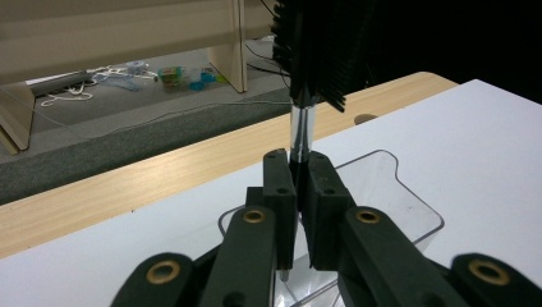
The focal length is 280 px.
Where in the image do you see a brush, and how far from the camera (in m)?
(315,47), 0.078 m

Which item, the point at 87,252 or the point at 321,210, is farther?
the point at 87,252

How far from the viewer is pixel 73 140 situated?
53.29 inches

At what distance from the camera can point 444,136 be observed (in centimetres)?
37.5

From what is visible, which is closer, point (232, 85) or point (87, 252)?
point (87, 252)

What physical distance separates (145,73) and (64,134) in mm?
718

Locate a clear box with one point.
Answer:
(409, 214)

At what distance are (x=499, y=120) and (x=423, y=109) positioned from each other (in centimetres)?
10.5

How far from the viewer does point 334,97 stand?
0.08 meters

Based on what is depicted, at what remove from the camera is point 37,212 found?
29.5 cm

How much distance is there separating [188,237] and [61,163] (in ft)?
4.27

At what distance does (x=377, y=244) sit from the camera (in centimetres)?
6.1

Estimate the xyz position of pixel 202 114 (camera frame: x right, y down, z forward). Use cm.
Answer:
(-37.5, -21.6, 155.1)

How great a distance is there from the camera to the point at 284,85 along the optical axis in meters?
1.84

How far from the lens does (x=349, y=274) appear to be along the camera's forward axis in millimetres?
73

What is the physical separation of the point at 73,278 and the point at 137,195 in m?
0.11

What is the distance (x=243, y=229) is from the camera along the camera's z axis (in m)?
0.07

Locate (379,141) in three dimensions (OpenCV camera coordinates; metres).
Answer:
(0.146, -0.016, 0.368)
